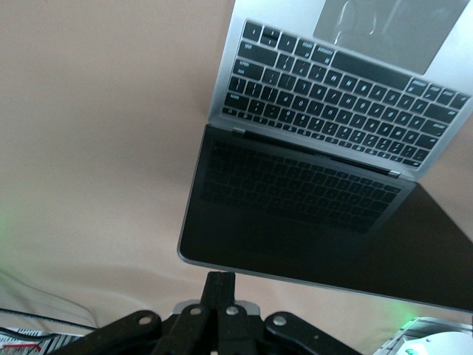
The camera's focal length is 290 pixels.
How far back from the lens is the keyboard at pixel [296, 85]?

approx. 0.318 meters

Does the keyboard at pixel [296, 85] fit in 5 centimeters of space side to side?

no

